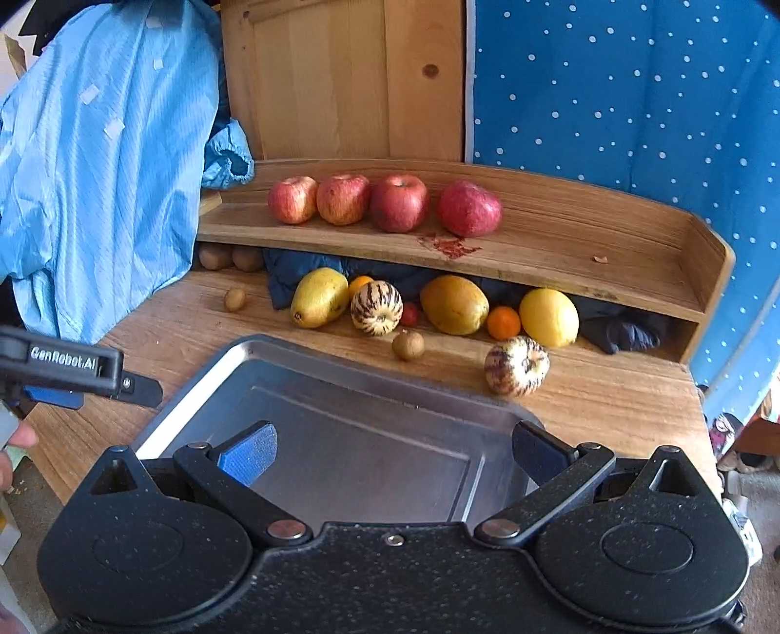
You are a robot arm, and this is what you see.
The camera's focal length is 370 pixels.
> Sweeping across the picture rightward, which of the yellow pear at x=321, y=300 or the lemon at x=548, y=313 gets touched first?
the yellow pear
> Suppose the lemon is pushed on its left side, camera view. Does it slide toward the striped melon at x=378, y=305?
no
